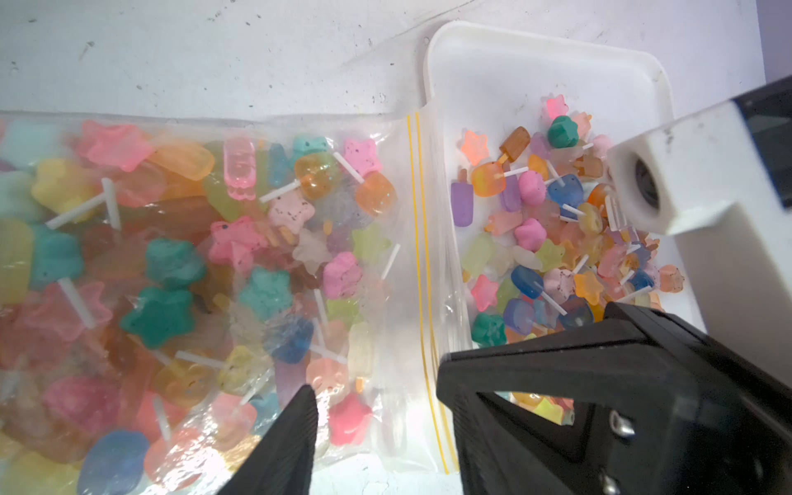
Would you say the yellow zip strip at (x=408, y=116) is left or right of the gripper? right
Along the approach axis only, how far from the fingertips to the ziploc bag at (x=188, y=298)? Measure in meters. about 0.031 meters
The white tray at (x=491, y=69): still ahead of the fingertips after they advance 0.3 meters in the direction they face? no
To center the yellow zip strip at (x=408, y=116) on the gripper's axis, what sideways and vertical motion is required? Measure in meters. right 0.012 meters, then up 0.076 meters
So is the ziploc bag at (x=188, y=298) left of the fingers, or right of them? left
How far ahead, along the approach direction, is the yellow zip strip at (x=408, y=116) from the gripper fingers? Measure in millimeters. about 132 millimeters
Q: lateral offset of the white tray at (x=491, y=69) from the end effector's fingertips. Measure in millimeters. right 73 millimeters
